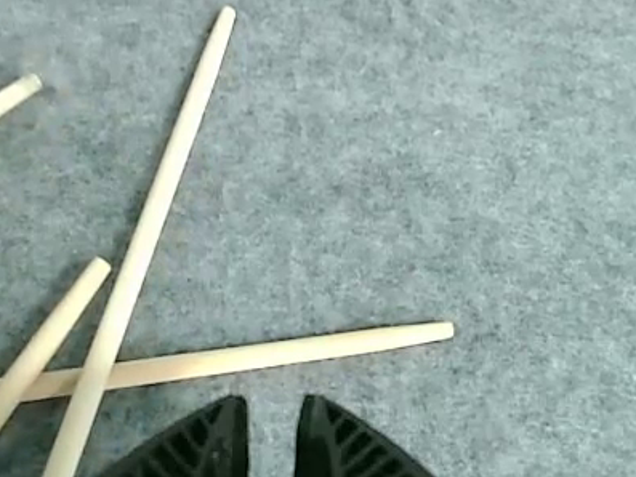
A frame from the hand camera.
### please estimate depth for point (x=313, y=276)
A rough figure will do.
Roughly 7 inches

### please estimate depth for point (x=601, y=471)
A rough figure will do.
Roughly 7 inches

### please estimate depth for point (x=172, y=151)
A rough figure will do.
Roughly 7 inches

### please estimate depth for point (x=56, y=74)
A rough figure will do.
Roughly 7 inches

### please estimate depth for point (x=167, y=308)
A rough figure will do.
Roughly 7 inches

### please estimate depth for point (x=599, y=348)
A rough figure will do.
Roughly 8 inches

